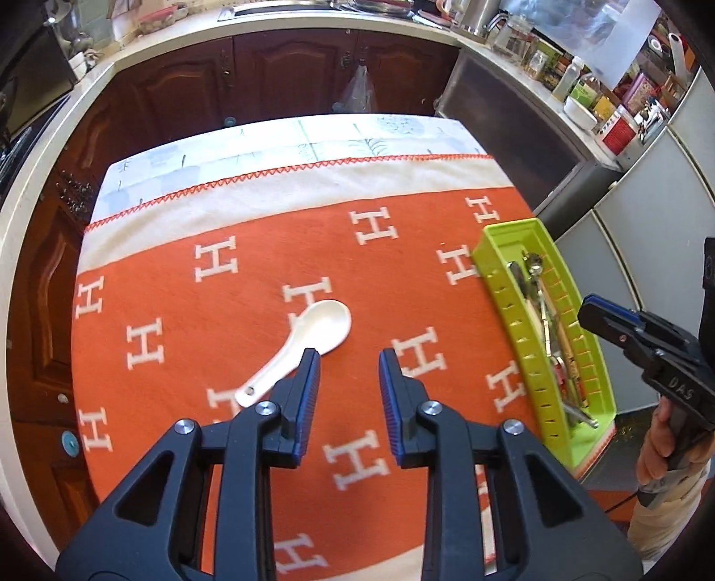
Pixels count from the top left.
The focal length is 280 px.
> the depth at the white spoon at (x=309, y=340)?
22.8 cm
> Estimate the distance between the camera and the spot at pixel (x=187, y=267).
24.5 cm
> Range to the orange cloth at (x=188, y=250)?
25.3 cm
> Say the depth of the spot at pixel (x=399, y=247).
29.4 cm
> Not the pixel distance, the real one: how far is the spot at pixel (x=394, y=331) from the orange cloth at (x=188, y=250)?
22.6 cm
